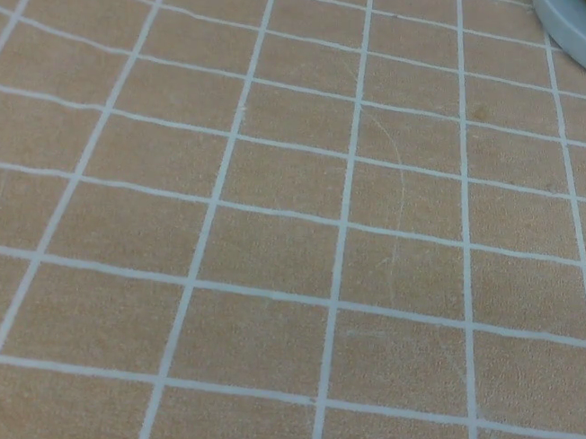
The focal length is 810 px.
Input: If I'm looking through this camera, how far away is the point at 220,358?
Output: About 0.250 metres
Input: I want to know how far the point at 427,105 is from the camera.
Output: About 0.356 metres
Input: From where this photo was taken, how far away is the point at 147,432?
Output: About 0.231 metres
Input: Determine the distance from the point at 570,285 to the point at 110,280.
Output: About 0.161 metres
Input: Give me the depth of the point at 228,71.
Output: About 0.354 metres
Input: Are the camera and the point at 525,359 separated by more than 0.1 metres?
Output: Yes
